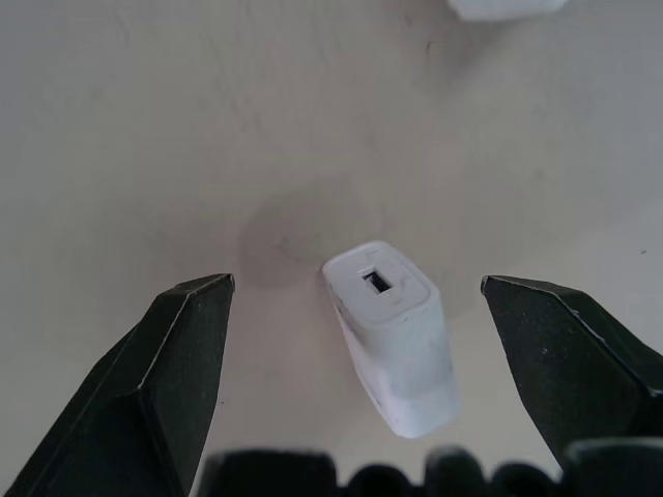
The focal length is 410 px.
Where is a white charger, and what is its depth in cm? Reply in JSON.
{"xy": [396, 335], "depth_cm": 9.5}
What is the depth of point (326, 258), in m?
0.132
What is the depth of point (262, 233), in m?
0.121
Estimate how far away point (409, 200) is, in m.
0.134
